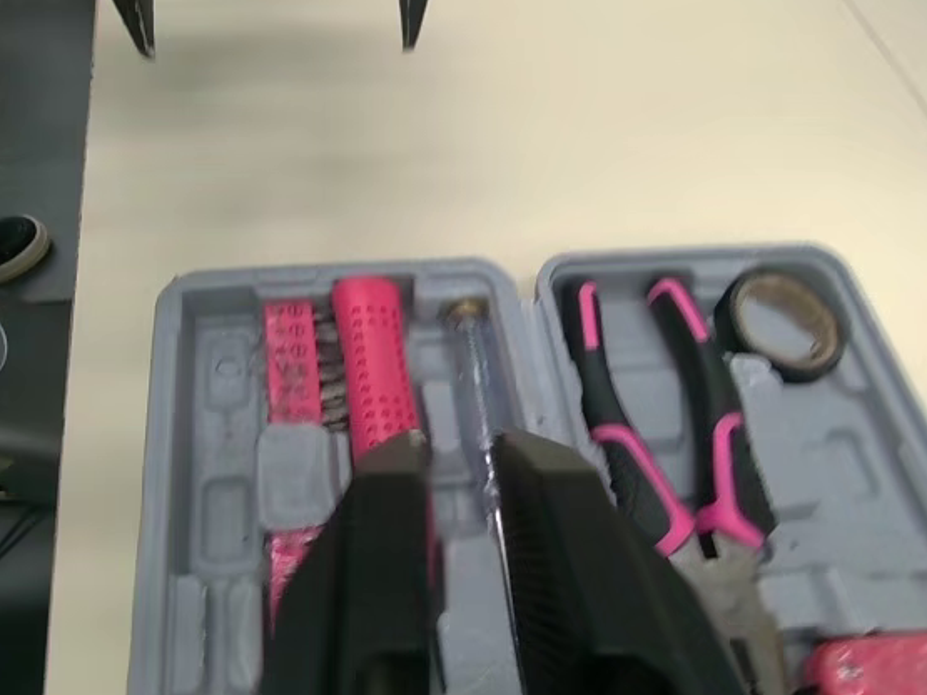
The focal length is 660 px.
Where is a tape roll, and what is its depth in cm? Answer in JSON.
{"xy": [767, 289], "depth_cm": 24.1}
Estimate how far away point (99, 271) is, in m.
0.240
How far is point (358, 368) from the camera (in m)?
0.209
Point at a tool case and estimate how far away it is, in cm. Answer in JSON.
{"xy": [845, 443], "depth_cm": 21.7}
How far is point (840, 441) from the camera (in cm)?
21.7
